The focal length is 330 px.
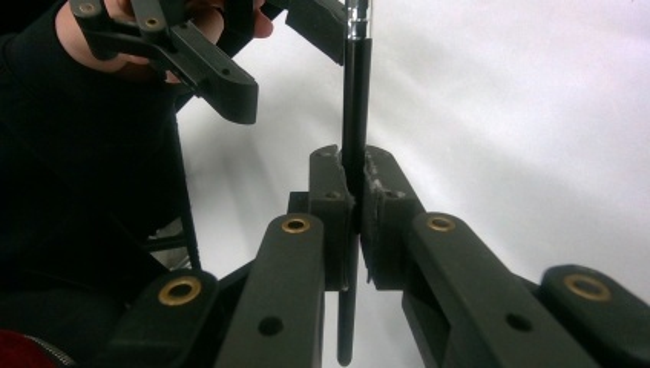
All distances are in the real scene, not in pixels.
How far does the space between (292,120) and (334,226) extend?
0.719 feet

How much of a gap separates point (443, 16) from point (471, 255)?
9.35 inches

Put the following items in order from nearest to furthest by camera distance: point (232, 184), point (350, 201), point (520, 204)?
point (350, 201) < point (520, 204) < point (232, 184)

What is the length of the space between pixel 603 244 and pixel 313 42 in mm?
152

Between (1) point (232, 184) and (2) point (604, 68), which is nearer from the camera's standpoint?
(2) point (604, 68)

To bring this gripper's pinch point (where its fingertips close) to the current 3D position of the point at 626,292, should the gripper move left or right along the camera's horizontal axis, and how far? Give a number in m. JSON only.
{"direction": "right", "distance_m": 0.043}

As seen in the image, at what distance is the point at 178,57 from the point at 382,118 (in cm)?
13.5

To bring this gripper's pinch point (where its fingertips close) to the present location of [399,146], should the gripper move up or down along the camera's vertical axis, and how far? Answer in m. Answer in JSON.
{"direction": "up", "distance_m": 0.032}

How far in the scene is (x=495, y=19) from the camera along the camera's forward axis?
0.21m

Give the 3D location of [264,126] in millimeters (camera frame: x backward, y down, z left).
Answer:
(-311, -55, 55)

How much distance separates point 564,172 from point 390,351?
0.353 ft

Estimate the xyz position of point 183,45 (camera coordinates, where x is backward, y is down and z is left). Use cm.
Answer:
(-12.8, -5.4, 5.4)

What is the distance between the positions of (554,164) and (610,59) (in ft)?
0.20

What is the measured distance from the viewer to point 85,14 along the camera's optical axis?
130 millimetres

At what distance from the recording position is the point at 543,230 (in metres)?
0.13

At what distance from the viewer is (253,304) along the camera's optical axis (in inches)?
2.08

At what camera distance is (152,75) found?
0.25 m

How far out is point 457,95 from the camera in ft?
0.65

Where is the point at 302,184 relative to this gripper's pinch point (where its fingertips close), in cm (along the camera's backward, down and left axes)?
(-12.3, -0.8, 2.4)

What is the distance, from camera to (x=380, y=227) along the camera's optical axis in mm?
81

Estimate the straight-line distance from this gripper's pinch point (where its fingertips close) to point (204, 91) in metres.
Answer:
0.07

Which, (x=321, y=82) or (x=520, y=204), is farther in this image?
(x=321, y=82)

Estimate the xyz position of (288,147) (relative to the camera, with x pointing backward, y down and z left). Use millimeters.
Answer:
(-270, -30, 28)

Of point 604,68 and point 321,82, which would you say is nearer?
point 604,68

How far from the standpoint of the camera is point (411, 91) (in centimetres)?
22.3

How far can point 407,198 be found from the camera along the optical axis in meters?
0.08

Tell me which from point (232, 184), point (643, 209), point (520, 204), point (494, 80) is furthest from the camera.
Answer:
point (232, 184)
